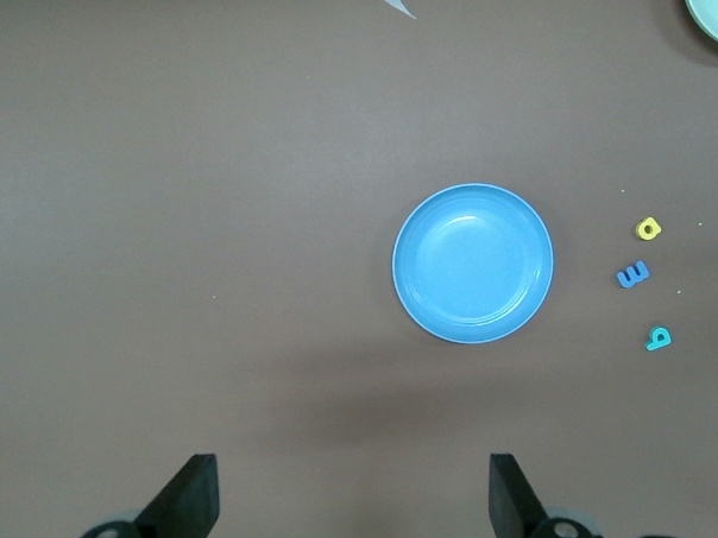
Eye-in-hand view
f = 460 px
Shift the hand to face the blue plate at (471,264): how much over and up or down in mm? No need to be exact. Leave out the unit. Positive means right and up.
+119, +58
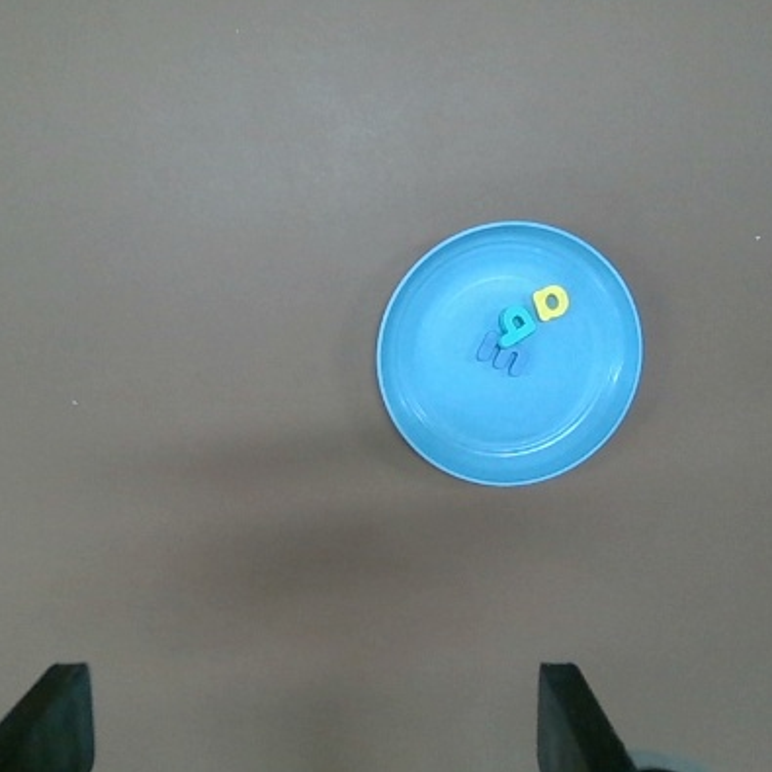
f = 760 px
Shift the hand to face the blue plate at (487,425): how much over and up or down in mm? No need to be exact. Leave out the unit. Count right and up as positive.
+104, +1
